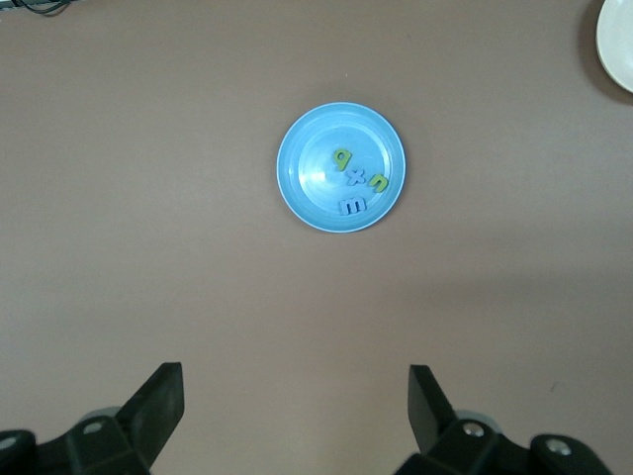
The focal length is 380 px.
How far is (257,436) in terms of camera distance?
682 millimetres

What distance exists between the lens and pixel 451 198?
60.5 cm

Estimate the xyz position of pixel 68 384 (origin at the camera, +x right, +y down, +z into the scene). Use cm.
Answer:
(-46.8, 26.6, 70.8)

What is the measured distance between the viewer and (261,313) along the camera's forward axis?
65.7 cm

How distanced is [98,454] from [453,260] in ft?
1.927

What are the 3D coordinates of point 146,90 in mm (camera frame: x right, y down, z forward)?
(-290, -254, 639)

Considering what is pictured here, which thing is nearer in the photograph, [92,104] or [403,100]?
[403,100]

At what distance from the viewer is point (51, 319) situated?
0.698m

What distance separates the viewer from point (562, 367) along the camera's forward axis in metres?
0.614

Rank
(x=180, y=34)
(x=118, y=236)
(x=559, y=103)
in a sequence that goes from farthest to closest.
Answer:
(x=118, y=236) → (x=180, y=34) → (x=559, y=103)

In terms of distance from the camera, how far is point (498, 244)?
60.5 centimetres

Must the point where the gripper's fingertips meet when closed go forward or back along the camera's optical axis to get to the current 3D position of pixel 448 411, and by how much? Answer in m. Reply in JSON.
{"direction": "back", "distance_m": 0.049}

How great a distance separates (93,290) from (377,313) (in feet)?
1.659

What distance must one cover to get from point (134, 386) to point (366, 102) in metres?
0.644

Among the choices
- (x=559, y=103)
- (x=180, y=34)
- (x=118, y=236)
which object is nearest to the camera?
(x=559, y=103)

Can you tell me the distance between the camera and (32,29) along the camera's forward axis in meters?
0.649

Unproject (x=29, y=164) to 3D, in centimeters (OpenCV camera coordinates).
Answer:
(-51.5, -13.6, 67.3)

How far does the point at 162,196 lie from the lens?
0.654 m

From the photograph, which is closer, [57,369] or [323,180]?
[323,180]

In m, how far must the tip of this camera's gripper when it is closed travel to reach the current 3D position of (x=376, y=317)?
0.488

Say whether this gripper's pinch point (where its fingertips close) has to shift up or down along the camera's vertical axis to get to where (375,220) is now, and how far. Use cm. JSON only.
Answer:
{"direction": "up", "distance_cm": 9.6}

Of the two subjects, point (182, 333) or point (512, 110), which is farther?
point (182, 333)

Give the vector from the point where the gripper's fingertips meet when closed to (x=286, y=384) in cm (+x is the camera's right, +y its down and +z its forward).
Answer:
(-4.8, 18.6, 50.1)

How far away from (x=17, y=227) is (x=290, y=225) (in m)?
0.501

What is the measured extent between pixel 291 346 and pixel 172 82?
19.14 inches

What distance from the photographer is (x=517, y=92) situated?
1.903 feet

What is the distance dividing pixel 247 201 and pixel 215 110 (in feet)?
0.521
